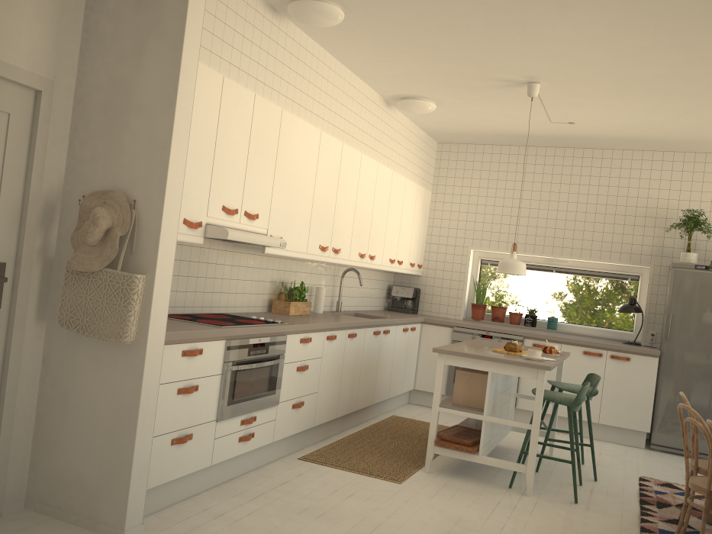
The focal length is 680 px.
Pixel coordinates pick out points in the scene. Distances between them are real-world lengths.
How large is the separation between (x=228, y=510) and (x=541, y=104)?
160 inches

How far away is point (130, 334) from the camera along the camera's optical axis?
300 centimetres

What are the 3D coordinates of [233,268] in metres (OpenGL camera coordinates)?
(-0.85, -0.01, -4.72)

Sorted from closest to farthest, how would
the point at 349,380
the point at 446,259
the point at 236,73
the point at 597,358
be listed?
the point at 236,73 < the point at 349,380 < the point at 597,358 < the point at 446,259

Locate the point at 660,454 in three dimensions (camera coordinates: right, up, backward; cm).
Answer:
(278, -171, -616)

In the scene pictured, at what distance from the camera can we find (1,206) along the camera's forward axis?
3001 millimetres

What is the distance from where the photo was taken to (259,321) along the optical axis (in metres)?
4.26

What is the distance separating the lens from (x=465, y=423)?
17.9ft

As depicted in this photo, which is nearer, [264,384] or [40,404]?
[40,404]

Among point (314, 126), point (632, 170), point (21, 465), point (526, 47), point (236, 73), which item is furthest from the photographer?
point (632, 170)

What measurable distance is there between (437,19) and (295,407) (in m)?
2.65

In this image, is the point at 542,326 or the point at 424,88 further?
the point at 542,326

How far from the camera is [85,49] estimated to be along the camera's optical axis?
326 centimetres

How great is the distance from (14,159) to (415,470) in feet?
10.4

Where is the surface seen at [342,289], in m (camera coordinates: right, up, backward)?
(-0.13, -0.21, -6.27)

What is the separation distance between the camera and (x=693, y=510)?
4.48 m

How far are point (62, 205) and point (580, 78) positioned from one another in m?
3.60

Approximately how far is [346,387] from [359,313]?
48.6 inches

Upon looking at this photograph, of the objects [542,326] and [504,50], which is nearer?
[504,50]

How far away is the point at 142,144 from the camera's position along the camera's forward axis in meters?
3.09

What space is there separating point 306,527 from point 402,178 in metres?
4.05

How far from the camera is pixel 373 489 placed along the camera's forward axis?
4.17 metres

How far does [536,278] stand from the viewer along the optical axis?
7.41 meters
